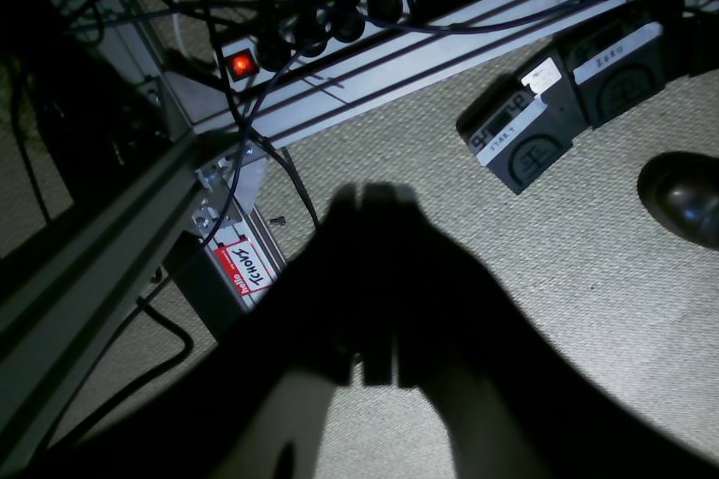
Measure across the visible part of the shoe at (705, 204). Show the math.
Real size ~ 10.0 cm
Edges: (695, 243), (717, 159)
Size in pixels = sqrt((717 - 695)**2 + (243 - 159)**2) = 87 px
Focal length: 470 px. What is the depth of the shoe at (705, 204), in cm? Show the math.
Distance = focal length * real size / size in pixels = 470 * 10.0 / 87 = 54.0 cm
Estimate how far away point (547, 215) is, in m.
0.581
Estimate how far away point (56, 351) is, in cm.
21.8
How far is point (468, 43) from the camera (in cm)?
44.5
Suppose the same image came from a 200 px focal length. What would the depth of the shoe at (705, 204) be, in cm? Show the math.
Distance = focal length * real size / size in pixels = 200 * 10.0 / 87 = 23.0 cm
